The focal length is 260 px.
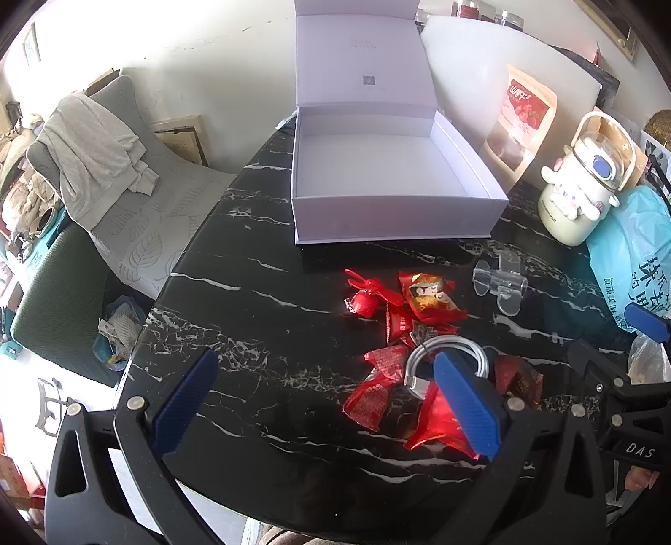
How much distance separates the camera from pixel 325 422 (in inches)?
6.92

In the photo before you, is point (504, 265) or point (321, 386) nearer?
point (321, 386)

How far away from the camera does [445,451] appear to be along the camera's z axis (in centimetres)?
15.8

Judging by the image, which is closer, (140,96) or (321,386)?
(321,386)

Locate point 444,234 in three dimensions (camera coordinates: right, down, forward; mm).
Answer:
(115, -40, 256)

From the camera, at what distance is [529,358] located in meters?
0.196

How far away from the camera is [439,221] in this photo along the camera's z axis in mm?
239

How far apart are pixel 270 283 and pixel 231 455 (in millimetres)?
161

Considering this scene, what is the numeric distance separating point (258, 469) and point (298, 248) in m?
0.210

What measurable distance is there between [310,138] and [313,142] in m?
0.016

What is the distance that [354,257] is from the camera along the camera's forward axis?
10.13 inches

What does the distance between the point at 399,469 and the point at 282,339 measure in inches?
5.76

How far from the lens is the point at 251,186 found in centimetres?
31.8

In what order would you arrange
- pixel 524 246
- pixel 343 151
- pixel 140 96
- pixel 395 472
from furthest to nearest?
pixel 140 96
pixel 343 151
pixel 524 246
pixel 395 472

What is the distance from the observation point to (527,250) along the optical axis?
0.870ft

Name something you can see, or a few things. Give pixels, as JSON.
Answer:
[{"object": "coiled cable", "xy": [449, 342]}]

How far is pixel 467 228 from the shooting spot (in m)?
0.251

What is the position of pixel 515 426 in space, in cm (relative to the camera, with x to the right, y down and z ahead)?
(5.3, 4.5, 5.2)
